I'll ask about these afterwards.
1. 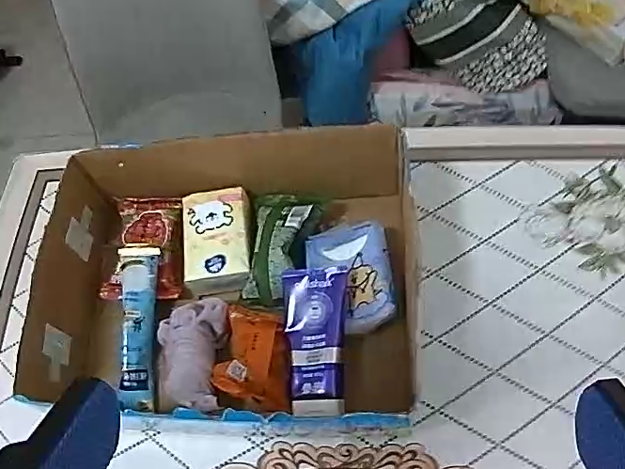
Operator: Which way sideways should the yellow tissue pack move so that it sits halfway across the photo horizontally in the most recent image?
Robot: right
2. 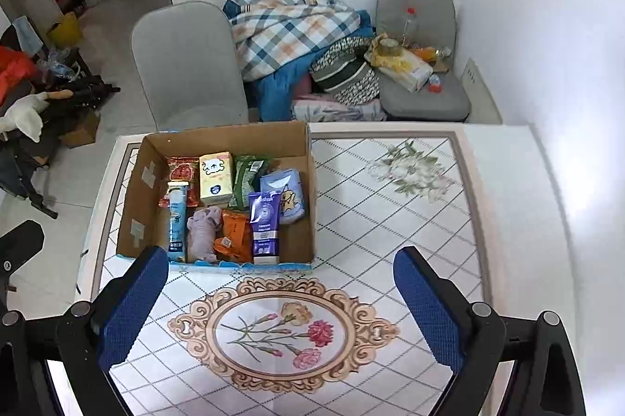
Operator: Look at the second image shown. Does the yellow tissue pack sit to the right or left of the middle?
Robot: left
